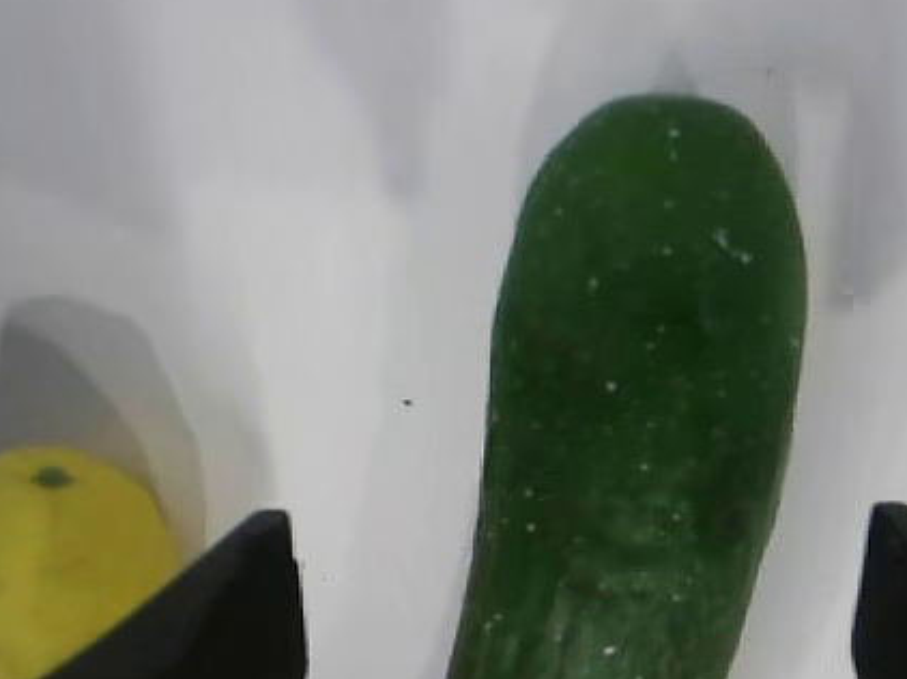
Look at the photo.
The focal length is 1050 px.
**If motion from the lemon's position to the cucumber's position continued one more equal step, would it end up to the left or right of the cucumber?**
right

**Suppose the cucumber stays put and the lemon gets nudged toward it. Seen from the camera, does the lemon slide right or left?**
right

